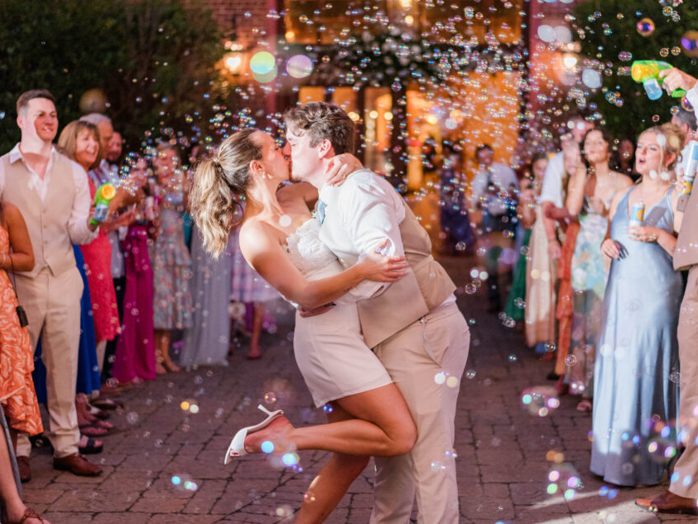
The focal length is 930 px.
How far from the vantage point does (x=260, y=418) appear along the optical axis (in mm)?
6212

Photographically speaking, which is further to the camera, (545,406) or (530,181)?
(530,181)

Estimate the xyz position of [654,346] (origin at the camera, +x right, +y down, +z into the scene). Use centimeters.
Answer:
(154, 42, 469)

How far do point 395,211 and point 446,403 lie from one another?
0.74 metres

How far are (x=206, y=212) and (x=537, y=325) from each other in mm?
5603

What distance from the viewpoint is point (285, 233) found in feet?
11.7

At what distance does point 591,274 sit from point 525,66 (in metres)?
7.38

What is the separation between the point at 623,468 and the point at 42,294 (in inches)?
125

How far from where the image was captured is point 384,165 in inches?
567

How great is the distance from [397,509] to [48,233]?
259 cm

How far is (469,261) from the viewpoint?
16.0 m

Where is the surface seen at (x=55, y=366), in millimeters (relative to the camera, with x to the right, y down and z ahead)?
(-1609, 573, 5110)

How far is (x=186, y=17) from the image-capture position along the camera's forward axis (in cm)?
1068

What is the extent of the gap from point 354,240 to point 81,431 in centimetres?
329

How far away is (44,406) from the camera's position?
6646mm

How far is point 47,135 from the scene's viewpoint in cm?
522

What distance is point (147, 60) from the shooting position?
977cm

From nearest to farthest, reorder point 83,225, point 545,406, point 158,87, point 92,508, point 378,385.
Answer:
1. point 378,385
2. point 92,508
3. point 83,225
4. point 545,406
5. point 158,87

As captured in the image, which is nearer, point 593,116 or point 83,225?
point 83,225

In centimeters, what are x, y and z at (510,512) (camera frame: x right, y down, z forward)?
(76, 117, 435)

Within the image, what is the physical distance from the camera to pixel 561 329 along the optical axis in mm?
7187

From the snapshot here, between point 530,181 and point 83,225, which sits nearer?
point 83,225

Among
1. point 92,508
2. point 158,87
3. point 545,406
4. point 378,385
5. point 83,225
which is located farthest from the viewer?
point 158,87
